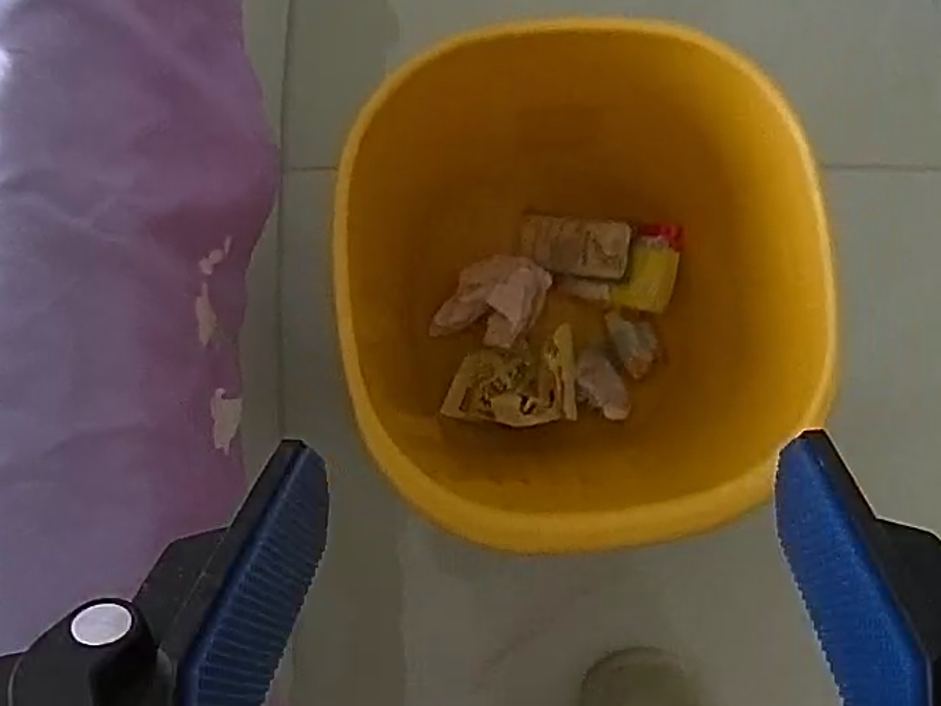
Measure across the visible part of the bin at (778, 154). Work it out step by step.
True size ≈ 22.7 cm
Opposite edges: (565, 20), (604, 551)
Size in pixels = √((604 − 565)² + (551 − 20)²) = 532 px
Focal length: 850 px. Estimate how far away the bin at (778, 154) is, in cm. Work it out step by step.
Depth = focal length × true size ÷ size in pixels = 850 × 22.7 ÷ 532 = 36.3 cm
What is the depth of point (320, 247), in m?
0.71
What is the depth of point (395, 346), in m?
0.47
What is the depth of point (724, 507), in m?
0.34
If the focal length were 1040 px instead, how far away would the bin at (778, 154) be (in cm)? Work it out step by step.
Depth = focal length × true size ÷ size in pixels = 1040 × 22.7 ÷ 532 = 44.4 cm
